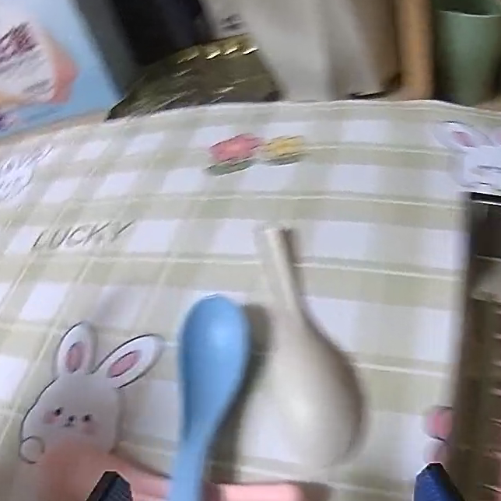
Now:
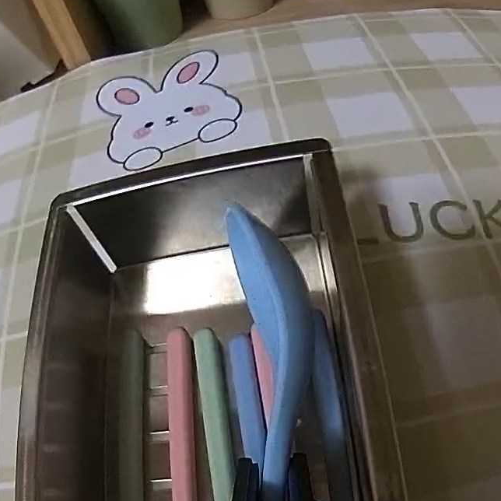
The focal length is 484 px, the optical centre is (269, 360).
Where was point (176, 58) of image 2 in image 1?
[498, 124]
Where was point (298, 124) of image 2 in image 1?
out of view
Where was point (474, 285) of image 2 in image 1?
out of view
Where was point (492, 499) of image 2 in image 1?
out of view
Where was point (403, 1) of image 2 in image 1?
out of view
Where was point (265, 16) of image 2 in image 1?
out of view
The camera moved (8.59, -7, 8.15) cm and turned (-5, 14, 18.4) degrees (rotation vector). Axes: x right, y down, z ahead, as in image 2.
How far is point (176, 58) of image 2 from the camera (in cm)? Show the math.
Same point in image 1: (498, 124)
Lens distortion: too large to triangulate
Depth by eye ≈ 24.4 cm
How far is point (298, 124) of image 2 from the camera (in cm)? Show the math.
Same point in image 1: out of view, so can't triangulate
Depth by eye ≈ 20.4 cm
